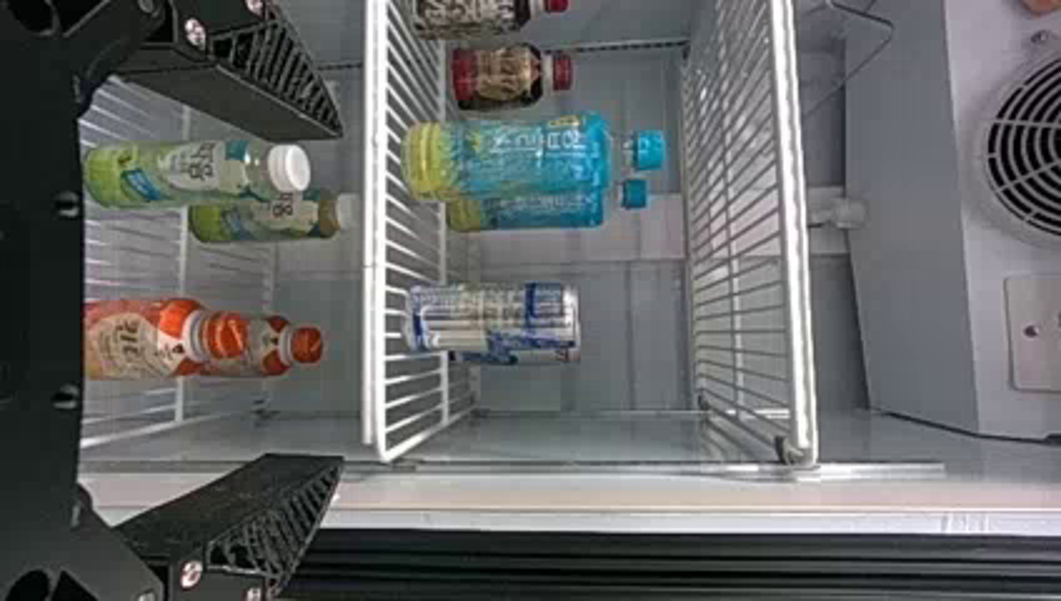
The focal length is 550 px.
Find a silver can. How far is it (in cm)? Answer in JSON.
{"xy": [481, 319], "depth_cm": 41.4}
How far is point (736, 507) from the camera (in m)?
0.294
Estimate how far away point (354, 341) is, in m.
0.717
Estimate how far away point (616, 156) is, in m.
0.430
